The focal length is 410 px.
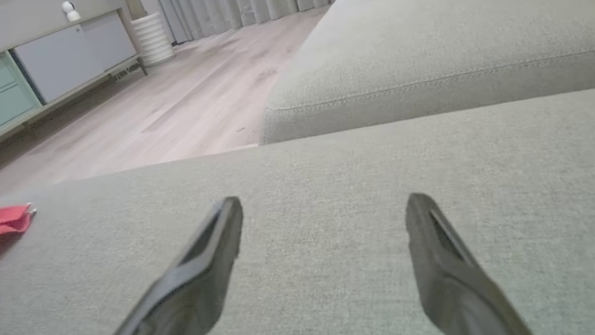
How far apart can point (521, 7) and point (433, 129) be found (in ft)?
1.305

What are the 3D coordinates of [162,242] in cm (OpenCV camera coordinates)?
(-8.8, 4.9, 26.8)

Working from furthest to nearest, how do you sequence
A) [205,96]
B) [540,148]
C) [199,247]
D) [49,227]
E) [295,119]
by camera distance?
[205,96] → [295,119] → [49,227] → [540,148] → [199,247]

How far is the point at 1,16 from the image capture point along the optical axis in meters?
2.492

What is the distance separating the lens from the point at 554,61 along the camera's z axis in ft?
1.529

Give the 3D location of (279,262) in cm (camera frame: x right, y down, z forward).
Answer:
(-0.9, 5.0, 21.1)

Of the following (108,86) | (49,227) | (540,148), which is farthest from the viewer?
(108,86)

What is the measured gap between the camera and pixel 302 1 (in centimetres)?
366.0

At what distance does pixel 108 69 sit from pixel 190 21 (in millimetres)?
1464

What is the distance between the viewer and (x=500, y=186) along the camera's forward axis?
21.2 centimetres

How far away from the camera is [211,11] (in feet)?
12.755

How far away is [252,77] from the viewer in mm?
2121

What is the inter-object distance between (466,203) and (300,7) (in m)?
3.781

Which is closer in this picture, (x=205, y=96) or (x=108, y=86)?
(x=205, y=96)

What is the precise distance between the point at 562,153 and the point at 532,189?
4.3 centimetres

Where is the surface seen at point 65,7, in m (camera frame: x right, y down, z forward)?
(-1.610, -1.117, 2.899)

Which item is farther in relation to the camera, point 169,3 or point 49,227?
point 169,3

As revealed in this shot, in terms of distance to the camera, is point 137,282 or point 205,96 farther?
point 205,96

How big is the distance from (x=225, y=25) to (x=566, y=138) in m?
4.009

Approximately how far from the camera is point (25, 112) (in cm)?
217.7

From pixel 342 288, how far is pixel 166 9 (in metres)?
4.305

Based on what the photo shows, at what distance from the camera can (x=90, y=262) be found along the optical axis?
27.5 cm

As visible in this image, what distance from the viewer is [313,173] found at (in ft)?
0.955
